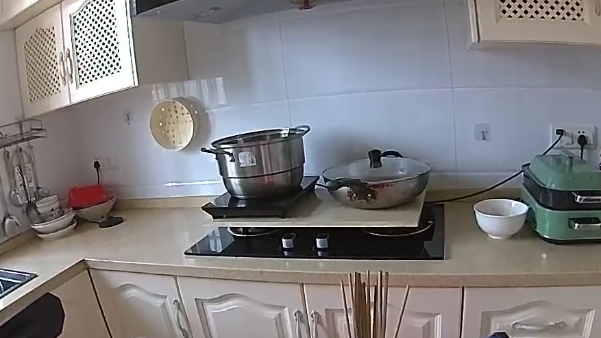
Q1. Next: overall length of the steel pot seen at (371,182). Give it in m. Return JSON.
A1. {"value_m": 0.30}

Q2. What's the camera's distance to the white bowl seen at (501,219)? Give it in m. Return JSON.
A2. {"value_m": 1.05}

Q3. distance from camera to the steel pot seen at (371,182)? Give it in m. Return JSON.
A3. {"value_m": 1.12}

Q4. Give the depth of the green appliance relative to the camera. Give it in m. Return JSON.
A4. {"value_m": 0.95}

